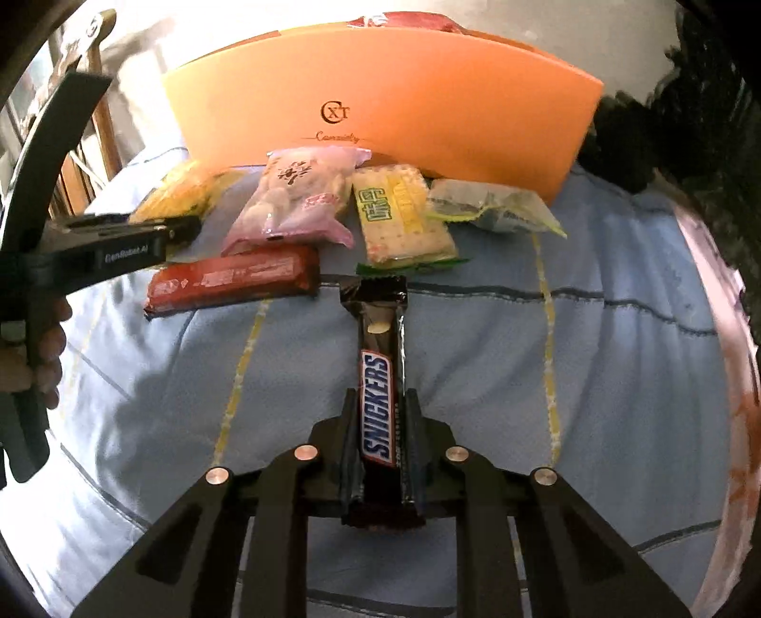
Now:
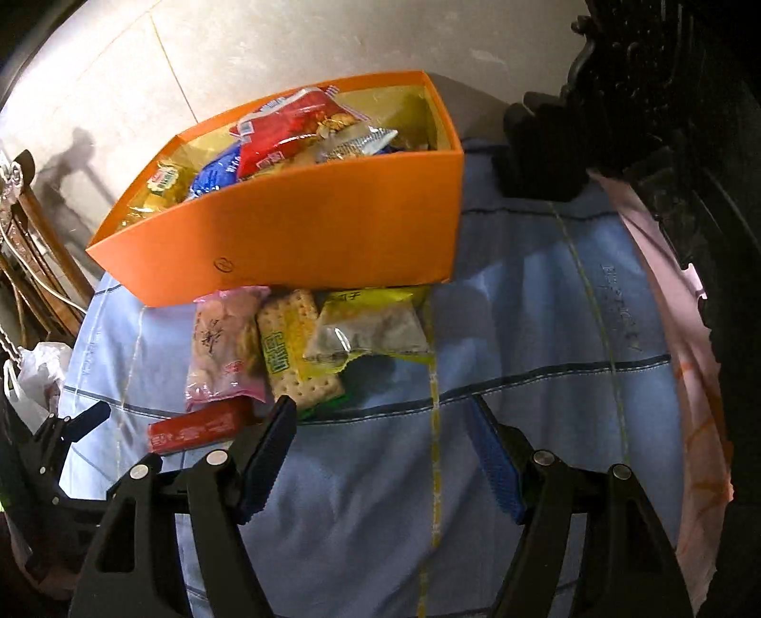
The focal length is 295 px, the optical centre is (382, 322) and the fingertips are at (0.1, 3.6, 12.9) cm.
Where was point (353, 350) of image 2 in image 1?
[486, 205]
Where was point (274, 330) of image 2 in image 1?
[373, 186]
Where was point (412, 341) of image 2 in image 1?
[544, 216]
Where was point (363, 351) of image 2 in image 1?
[497, 209]
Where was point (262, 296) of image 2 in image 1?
[360, 159]
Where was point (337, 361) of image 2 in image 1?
[466, 211]
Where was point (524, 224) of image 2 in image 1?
[603, 193]
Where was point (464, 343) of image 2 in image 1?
[569, 256]
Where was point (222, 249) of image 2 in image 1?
[345, 93]
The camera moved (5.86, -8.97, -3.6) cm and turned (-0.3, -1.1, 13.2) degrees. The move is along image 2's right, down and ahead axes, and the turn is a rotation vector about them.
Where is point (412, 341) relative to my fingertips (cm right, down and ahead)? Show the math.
Same point in image 1: (544, 216)
Lens distortion: too large to triangulate
Depth ≈ 17.3 cm
Right of the camera = (x - centre x) × depth / focal length = (412 - 382) × 17.3 / 295 = 1.8 cm
Down from the camera = (y - centre y) × depth / focal length = (341 - 322) × 17.3 / 295 = 1.1 cm
From the fingertips = (right, down, depth) - fingertips = (1.8, 1.1, 17.3) - (0.1, 3.6, 12.9) = (1.7, -2.5, 4.4) cm
Between the fingers? no
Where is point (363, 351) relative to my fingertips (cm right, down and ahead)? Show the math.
Same point in image 1: (497, 209)
Lens distortion: too large to triangulate
Depth ≈ 17.3 cm
Right of the camera = (x - centre x) × depth / focal length = (363 - 382) × 17.3 / 295 = -1.1 cm
Down from the camera = (y - centre y) × depth / focal length = (351 - 322) × 17.3 / 295 = 1.7 cm
From the fingertips = (right, down, depth) - fingertips = (-1.1, 1.7, 17.3) - (0.1, 3.6, 12.9) = (-1.2, -1.9, 4.4) cm
Between the fingers? no
